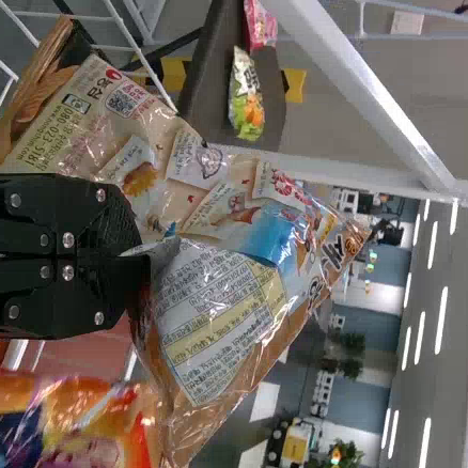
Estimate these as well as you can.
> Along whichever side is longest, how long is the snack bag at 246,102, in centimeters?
22.8 centimeters
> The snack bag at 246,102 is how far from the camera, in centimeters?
110.3 centimeters
